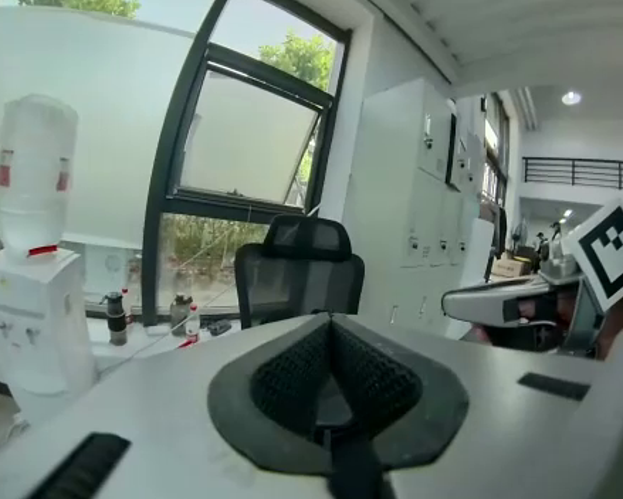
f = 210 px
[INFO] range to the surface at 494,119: 312 cm
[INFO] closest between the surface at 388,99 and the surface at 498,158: the surface at 388,99
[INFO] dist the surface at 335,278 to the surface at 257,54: 129 cm
